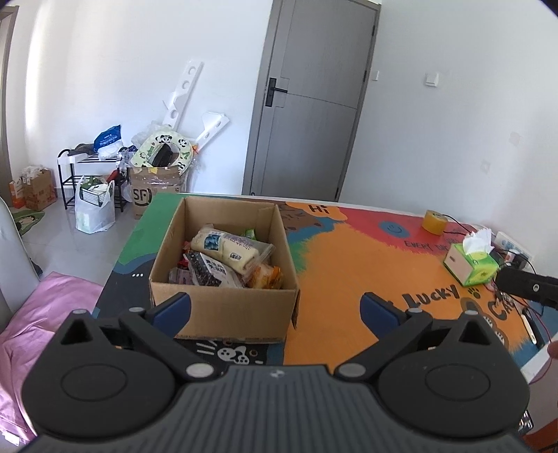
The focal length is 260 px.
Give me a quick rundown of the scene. A black two-fingered gripper is in the foreground over a table with a colourful, mostly orange surface. An open cardboard box holding several packets sits on the table, with a tissue box and a roll of tape over on the right. Behind it there's a grey door in a white wall, and a small rack and more boxes on the floor to the left.
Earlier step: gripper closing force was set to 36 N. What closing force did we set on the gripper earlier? It was set to 36 N.
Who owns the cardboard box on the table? Can't tell from the photo who owns it.
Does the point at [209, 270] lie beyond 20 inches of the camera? no
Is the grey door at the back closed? Yes, the grey door is shut.
